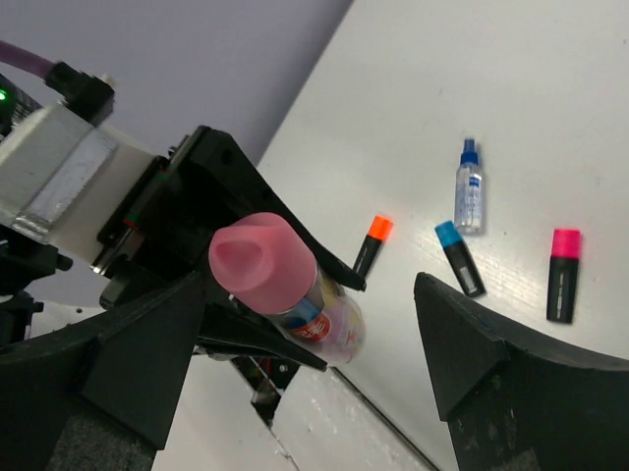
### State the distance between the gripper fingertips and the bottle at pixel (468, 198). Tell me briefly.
The bottle at pixel (468, 198) sits 401mm from the gripper's fingertips.

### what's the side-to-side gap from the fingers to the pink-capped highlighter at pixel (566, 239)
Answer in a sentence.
The side offset from the fingertips to the pink-capped highlighter at pixel (566, 239) works out to 276mm to the right.

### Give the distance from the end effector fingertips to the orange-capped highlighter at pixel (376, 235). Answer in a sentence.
Measured from the fingertips, the orange-capped highlighter at pixel (376, 235) is 435mm away.

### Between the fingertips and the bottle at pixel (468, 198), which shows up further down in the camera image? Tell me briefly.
The fingertips are further down in the camera image.

